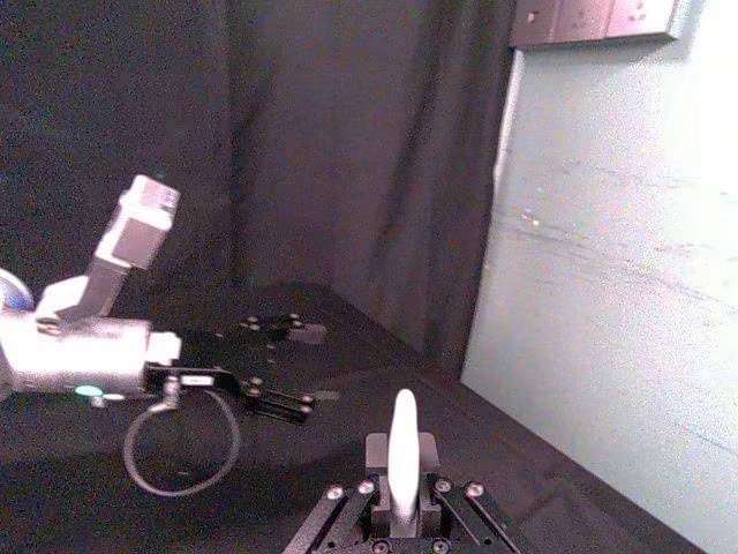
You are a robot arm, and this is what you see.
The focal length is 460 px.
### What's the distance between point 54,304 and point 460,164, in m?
0.705 m

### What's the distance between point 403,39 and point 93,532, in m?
0.774 m

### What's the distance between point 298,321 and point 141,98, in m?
0.465 m

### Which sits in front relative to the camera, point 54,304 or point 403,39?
point 54,304

